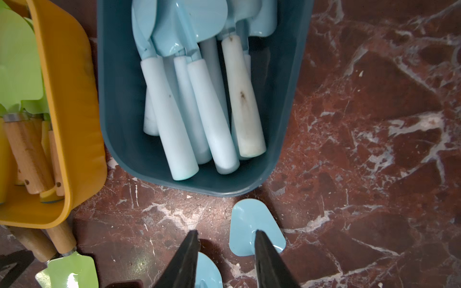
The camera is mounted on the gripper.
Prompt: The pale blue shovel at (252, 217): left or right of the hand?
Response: Right.

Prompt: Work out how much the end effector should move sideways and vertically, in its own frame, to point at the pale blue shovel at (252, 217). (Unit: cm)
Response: Right 3.2 centimeters and down 8.1 centimeters.

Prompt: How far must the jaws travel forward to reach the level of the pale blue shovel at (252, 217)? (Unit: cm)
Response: 8.3 centimeters.

